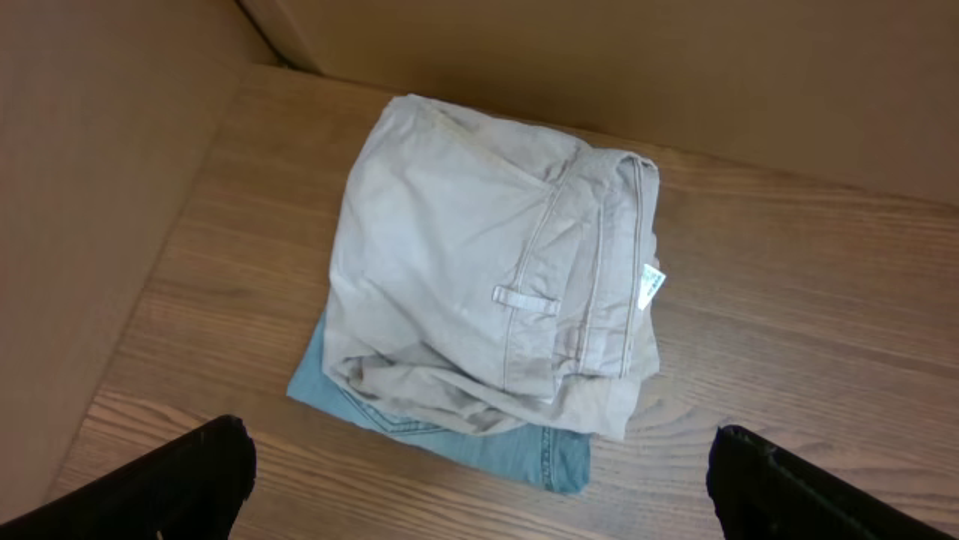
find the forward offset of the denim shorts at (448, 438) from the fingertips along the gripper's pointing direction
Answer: Approx. 227 millimeters.
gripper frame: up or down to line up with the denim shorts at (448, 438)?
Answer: Down.
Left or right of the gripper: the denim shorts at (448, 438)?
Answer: Left.
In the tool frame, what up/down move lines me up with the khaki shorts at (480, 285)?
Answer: 114 millimeters down.
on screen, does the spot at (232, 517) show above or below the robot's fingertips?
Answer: Below.
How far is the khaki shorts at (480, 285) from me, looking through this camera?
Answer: Approx. 400 millimeters.
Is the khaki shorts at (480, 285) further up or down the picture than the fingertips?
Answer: Up.
